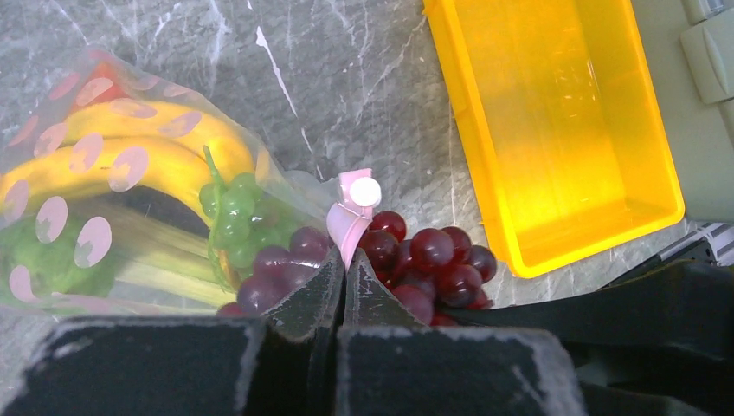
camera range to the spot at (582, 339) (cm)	11.3
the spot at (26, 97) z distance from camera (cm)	32.9
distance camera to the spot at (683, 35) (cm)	42.3
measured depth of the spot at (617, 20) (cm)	44.6
